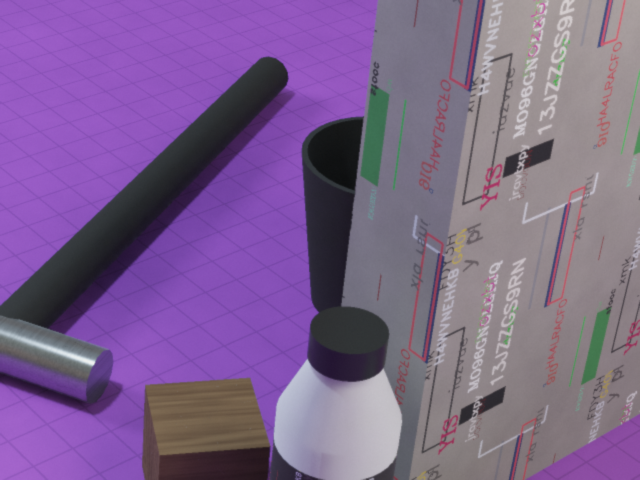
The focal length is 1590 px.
At what distance from the camera does the bottle at (339, 404) appear? Measure in inches. Format: JSON
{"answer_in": 23.4}

From the camera, how far is the point at (547, 32)? Measure in inches. Format: JSON
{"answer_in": 22.8}

Give the depth of the point at (384, 311) relative to the camera. Measure in inches. Format: JSON
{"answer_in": 25.3}

So how far away from us is the cube at (204, 431) in this picture? Measure in inches. Format: JSON
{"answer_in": 26.5}

Is the point at (299, 345) out past 20 in from the camera? Format: JSON
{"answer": true}

